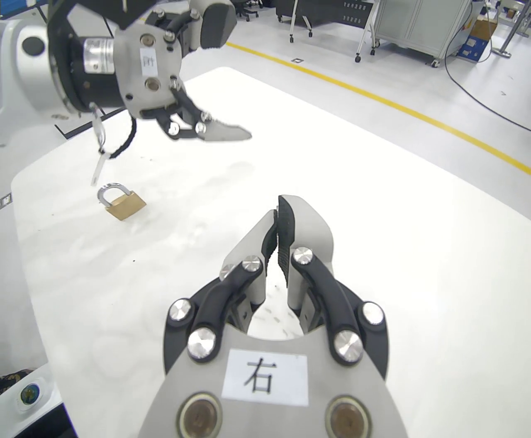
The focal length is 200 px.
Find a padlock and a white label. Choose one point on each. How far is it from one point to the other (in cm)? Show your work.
Padlock: pixel (130, 203), depth ≈ 29.4 cm
White label: pixel (148, 54), depth ≈ 15.4 cm
Offset across the image ≈ 16.9 cm
Depth offset = 29.4 - 15.4 = 14.0 cm
Straight-line distance = √(offset across the image² + depth offset²) = √(16.9² + 14.0²) = 21.9 cm
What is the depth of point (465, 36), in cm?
223.9
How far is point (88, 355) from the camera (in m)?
0.20
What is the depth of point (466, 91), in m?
1.94
